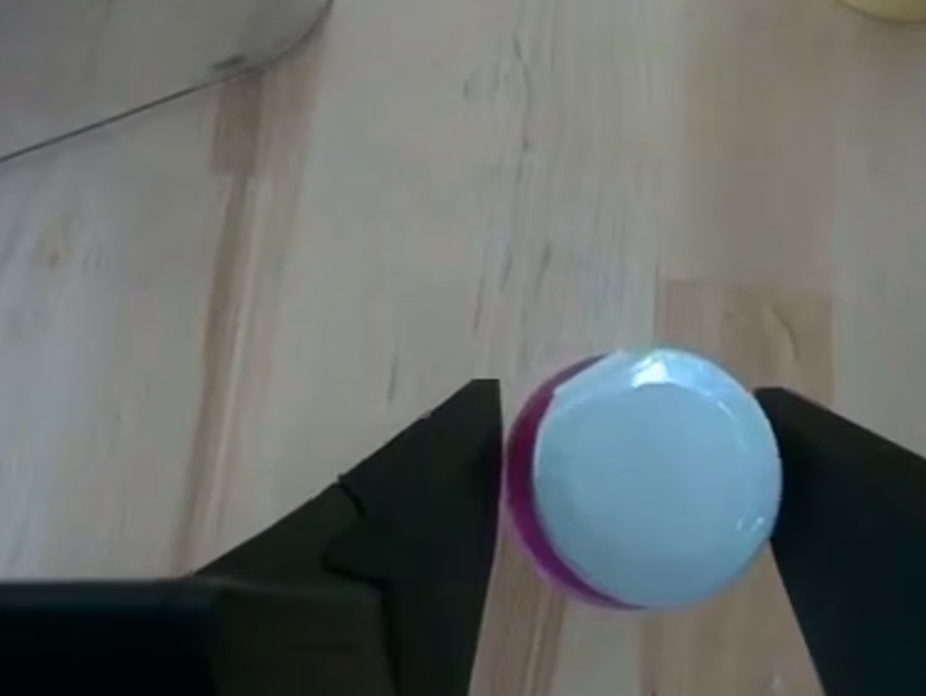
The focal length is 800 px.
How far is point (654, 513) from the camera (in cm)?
8.9
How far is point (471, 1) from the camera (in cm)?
21.1
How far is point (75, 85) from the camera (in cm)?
19.7
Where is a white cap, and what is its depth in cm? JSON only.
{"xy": [657, 456], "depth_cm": 9.0}
